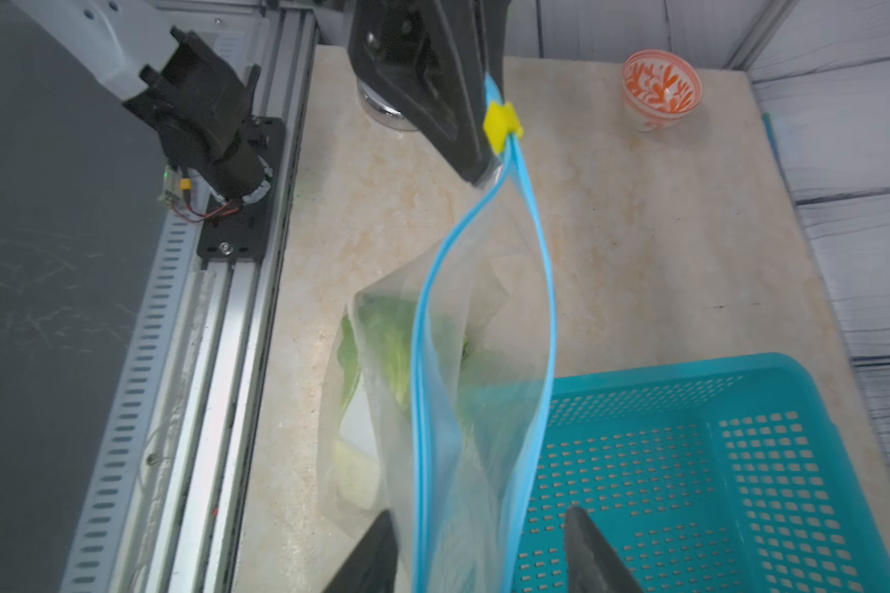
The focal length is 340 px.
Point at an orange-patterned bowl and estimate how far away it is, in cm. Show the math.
Pixel: (660, 86)
Opposite edges: (643, 50), (674, 123)
Size in the image = sqrt((674 - 643)^2 + (123 - 50)^2) = 79 px
Real size: about 10.9 cm
Depth = focal length * real size / size in the image = 340 * 10.9 / 79 = 46.9 cm
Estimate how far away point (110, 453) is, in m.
0.338
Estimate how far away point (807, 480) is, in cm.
28.8
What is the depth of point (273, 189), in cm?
42.4
